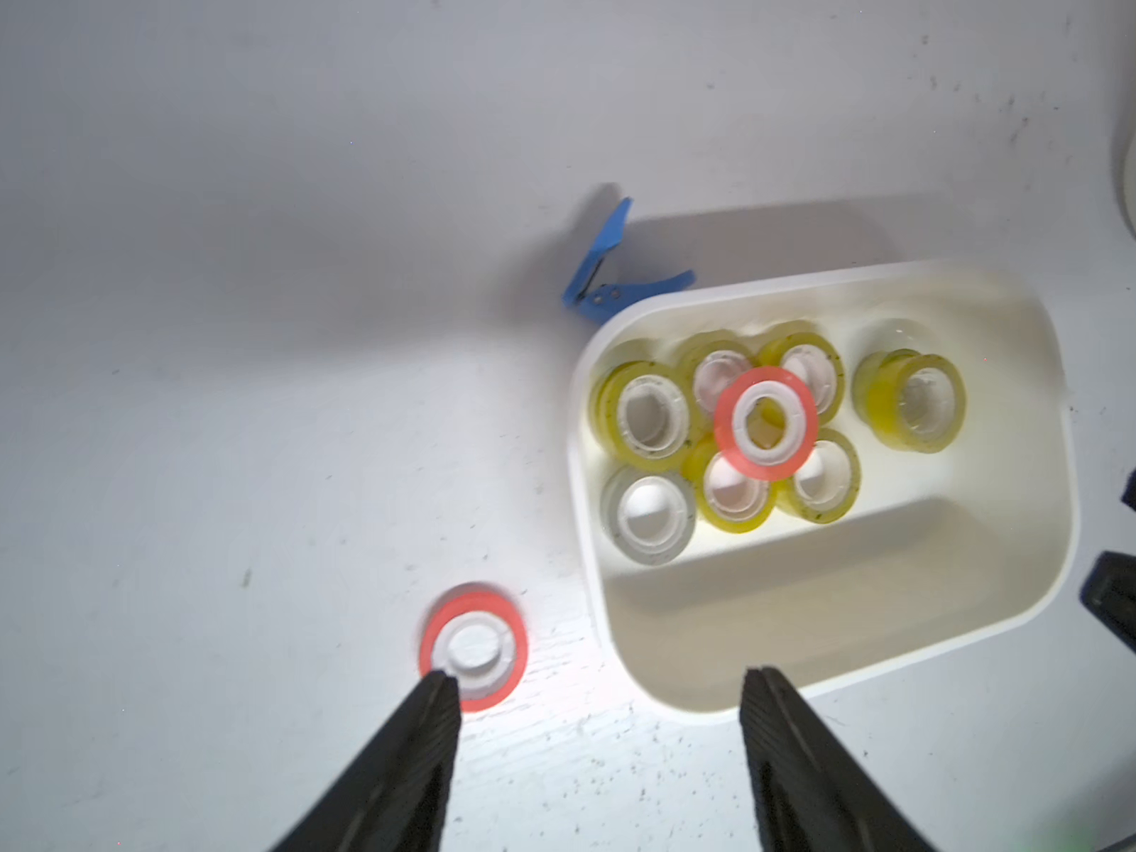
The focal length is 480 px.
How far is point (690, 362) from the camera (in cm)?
24.5
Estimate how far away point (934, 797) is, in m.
0.290
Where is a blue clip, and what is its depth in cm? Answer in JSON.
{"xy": [595, 299], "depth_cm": 23.2}
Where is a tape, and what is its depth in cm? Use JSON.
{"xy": [907, 385], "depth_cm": 26.3}
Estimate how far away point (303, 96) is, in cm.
22.5
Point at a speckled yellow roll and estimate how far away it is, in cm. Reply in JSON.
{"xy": [804, 353], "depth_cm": 26.0}
